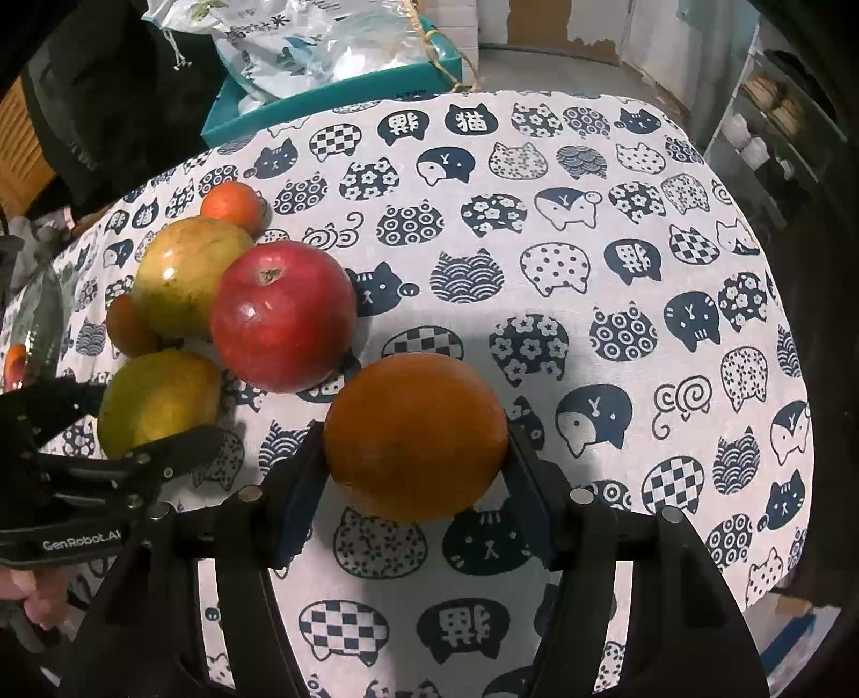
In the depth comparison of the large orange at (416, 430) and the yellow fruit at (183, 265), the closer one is the large orange.
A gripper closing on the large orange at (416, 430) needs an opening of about 2 inches.
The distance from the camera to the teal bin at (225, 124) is 12 inches.
